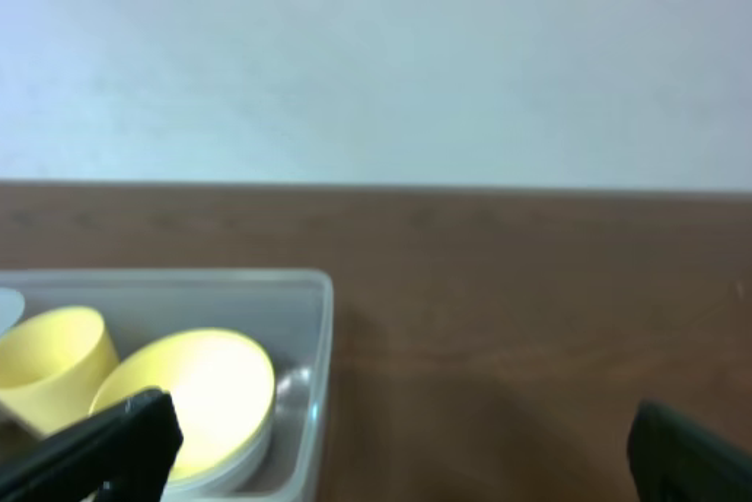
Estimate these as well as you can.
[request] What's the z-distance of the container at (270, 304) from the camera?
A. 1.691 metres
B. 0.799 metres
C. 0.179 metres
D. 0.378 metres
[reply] D.
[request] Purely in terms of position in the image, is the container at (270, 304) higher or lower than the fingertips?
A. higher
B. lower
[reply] A.
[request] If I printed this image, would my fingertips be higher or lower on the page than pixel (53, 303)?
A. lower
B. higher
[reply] A.
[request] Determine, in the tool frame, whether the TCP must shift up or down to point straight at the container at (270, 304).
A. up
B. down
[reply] B.
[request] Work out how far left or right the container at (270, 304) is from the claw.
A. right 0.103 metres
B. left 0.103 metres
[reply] B.
